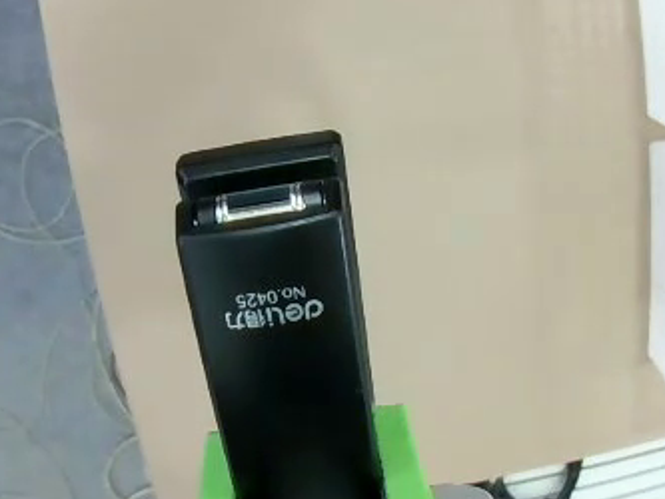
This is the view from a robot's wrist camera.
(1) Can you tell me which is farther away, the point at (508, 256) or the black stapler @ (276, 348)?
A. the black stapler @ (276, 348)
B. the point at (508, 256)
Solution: B
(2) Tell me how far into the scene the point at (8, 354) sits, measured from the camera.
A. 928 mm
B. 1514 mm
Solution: B
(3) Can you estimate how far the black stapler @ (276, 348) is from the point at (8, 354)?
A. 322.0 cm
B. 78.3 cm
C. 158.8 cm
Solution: C
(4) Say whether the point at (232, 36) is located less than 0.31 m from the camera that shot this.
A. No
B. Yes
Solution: A
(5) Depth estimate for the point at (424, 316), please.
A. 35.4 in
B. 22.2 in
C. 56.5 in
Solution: B
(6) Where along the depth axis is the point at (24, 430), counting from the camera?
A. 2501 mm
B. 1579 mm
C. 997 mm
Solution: B
